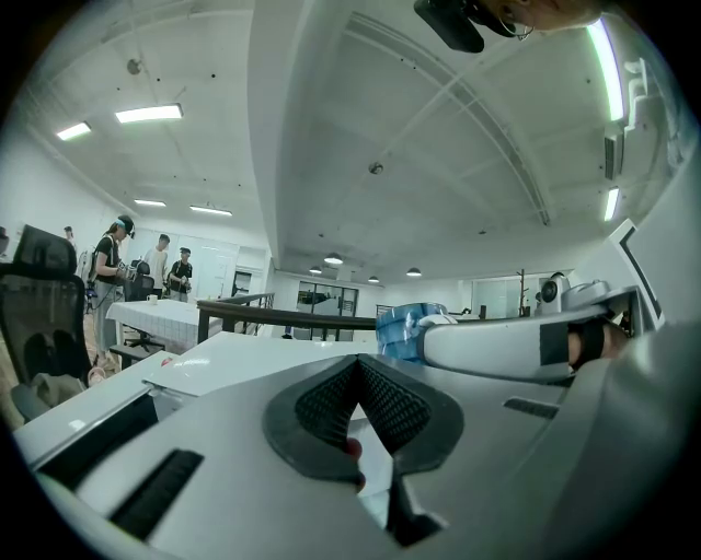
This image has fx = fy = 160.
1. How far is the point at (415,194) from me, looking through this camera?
Around 326 centimeters.
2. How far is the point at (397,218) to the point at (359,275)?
Around 319 centimeters.
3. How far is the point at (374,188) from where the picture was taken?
Around 327 centimeters.
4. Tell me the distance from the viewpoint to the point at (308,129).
Around 195 centimeters.
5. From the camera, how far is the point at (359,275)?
Around 693 centimeters.
